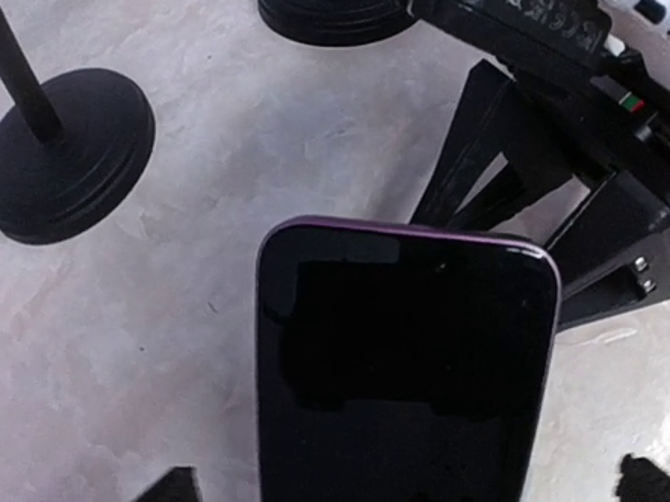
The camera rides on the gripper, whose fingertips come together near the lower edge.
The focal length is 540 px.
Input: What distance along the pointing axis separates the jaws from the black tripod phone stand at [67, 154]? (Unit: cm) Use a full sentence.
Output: Counting only the direction the gripper points, the black tripod phone stand at [67, 154] is ahead of the jaw tips by 16.7 centimeters.
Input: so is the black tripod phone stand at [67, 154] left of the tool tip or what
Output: Yes
